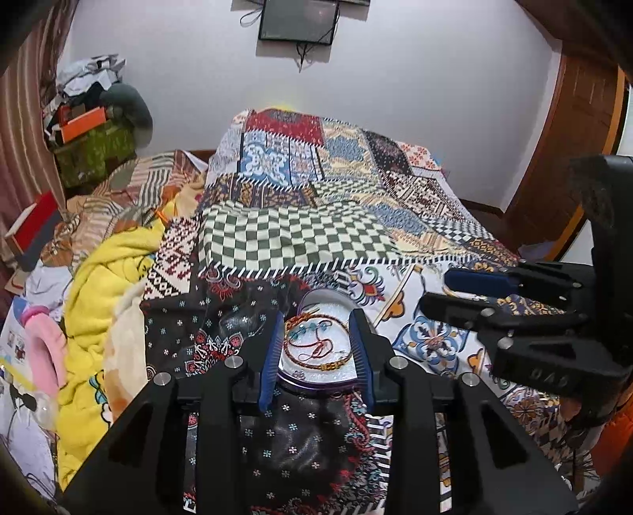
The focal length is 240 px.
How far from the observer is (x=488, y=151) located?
149.1cm

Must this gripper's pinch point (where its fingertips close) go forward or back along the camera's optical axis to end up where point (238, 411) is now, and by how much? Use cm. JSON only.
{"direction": "back", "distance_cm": 6.6}

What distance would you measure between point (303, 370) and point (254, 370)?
118 mm

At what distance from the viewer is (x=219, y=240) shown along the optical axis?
0.27 meters

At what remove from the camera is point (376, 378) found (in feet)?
0.24

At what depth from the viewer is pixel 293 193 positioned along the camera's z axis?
20.41 inches

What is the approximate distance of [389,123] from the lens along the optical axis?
1.37 metres

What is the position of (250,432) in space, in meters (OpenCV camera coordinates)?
(-0.053, 0.138, 0.148)

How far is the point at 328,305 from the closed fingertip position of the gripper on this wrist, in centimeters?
10.4

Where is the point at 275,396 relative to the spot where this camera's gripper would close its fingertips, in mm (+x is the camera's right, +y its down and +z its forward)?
(-36, 84, 48)

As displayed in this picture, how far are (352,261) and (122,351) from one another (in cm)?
29.6

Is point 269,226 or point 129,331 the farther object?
point 269,226

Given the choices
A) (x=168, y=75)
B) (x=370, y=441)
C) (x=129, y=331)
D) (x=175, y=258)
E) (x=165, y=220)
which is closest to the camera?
(x=370, y=441)

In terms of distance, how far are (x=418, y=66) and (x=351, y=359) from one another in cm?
164.3

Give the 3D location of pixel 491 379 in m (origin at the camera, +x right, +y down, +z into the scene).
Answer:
(0.197, 0.141, 0.196)

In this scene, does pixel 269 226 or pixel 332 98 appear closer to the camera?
pixel 269 226

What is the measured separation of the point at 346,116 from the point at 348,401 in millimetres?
1519

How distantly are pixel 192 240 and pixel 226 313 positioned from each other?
5.34 inches

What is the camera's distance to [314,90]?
1.20 metres

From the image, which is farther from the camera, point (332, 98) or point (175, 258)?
point (332, 98)

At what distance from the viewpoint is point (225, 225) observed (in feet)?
0.98

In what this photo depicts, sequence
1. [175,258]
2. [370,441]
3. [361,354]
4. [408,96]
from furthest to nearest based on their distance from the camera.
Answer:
[408,96]
[175,258]
[370,441]
[361,354]

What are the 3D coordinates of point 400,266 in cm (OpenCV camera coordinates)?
(10.1, 1.4, 28.6)

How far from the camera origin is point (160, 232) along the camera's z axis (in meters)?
0.39

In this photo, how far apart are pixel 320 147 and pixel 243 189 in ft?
0.99

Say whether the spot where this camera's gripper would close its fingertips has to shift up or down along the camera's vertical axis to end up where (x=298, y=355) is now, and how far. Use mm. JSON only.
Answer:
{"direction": "down", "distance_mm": 50}

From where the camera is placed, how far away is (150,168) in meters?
0.76
